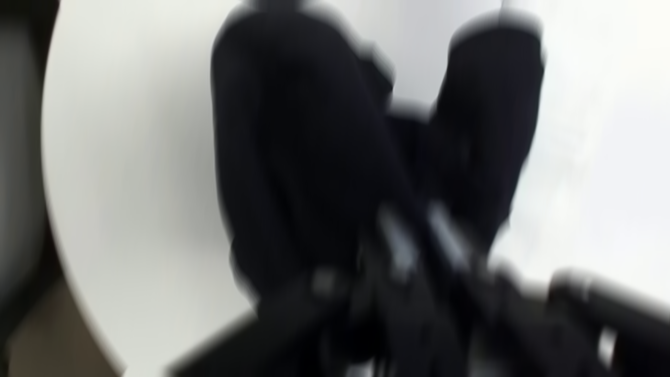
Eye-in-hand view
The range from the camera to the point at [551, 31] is 54.4 cm.
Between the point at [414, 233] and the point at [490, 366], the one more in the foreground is the point at [490, 366].
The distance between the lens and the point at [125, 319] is 60.4 cm.
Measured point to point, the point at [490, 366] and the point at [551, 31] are 50.9 cm apart.
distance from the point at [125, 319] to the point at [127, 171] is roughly 17.6 cm
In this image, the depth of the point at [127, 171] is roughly 55.9 cm.
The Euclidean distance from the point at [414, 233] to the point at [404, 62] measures 41.1 cm.
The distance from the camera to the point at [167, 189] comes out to 56.6 cm.
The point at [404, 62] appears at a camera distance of 54.5 cm.
